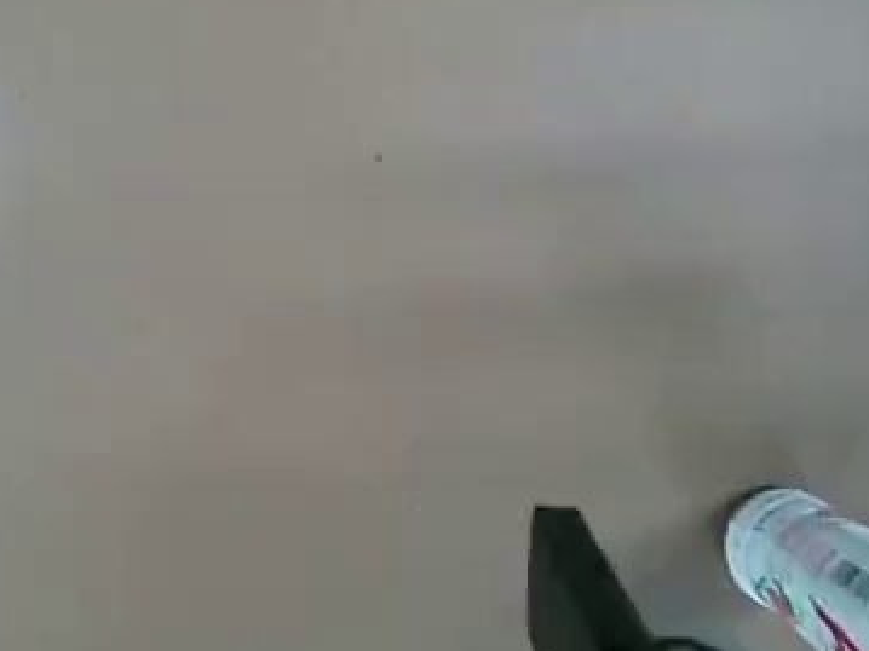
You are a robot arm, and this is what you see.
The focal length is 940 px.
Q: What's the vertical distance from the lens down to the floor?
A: 49.0 centimeters
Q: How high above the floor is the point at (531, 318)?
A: 0.0 centimeters
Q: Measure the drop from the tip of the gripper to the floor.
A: 33.8 centimeters
